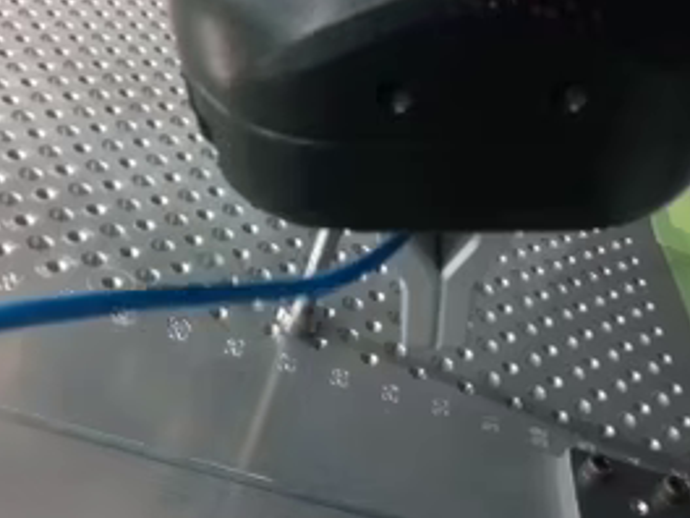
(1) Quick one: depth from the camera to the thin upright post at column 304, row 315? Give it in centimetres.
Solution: It's roughly 30.3 centimetres from the lens.
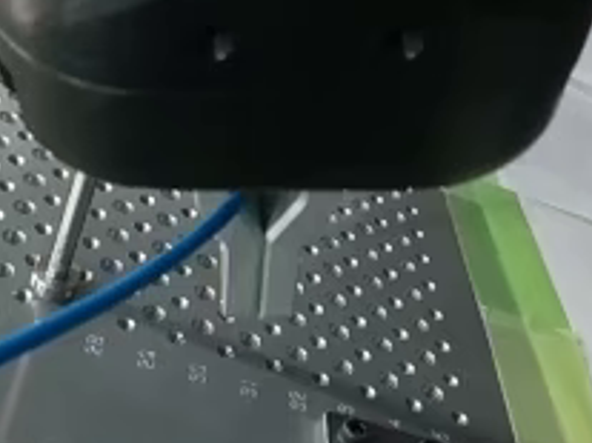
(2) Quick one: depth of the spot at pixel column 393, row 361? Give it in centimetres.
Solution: It's roughly 36.5 centimetres from the lens.
